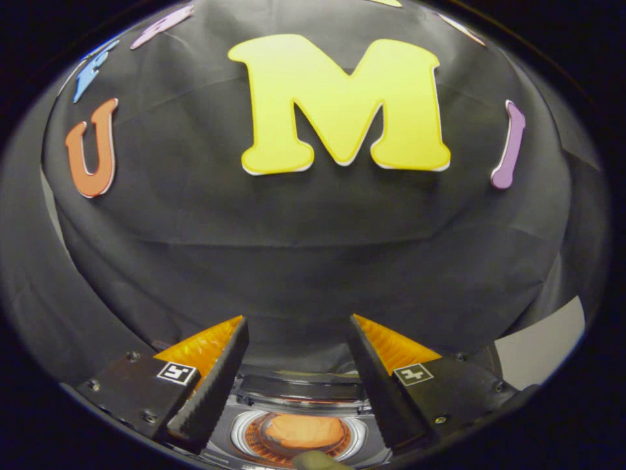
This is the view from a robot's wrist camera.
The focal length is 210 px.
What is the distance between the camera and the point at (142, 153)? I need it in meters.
0.297 meters
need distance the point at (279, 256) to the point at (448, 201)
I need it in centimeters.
39.2 centimeters
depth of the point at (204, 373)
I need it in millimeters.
66 millimeters
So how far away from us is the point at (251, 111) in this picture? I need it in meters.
0.278 meters
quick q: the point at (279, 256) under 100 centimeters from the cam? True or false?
true
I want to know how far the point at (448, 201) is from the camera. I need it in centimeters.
37.3 centimeters
